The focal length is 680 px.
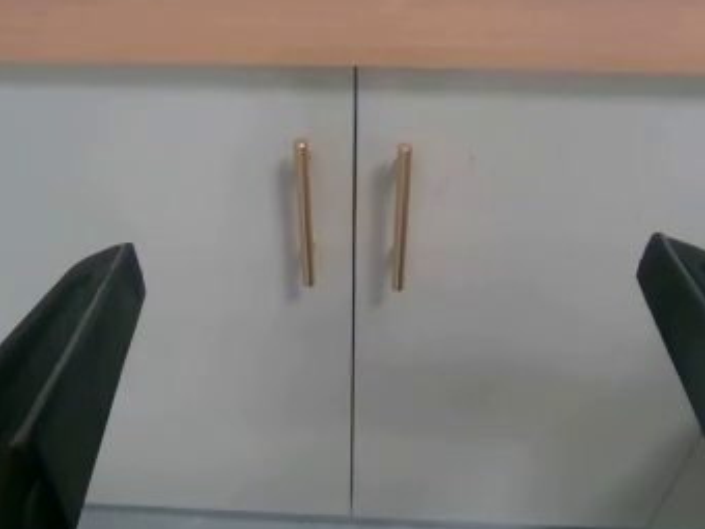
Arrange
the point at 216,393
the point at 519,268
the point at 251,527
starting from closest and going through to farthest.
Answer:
the point at 519,268 → the point at 216,393 → the point at 251,527

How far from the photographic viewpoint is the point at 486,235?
2.044 feet

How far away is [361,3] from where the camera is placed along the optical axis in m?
0.58

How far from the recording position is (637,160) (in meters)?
0.57

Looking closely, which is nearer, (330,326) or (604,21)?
(604,21)

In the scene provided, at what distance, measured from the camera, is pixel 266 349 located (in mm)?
738

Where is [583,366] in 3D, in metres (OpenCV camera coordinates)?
(0.254, 0.112, 0.737)

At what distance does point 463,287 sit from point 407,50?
0.25 meters

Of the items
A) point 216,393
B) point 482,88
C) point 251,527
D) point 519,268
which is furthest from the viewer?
point 251,527

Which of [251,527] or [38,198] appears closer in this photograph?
[38,198]

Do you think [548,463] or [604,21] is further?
[548,463]

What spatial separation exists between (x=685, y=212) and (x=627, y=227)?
5.0 cm

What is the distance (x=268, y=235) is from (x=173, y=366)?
0.23 meters

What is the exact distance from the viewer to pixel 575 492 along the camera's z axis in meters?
0.91

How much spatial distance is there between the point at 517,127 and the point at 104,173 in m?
0.35

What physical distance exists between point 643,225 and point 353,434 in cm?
43.0

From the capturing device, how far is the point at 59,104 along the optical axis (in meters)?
0.55

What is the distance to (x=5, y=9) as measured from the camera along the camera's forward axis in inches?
22.24

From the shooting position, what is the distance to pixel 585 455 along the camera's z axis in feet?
2.79

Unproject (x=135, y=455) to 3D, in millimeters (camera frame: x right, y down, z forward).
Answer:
(-285, 253, 881)

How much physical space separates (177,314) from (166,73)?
0.27m

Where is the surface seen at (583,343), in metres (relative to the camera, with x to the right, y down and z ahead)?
(0.245, 0.084, 0.712)

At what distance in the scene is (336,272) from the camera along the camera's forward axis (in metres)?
0.66
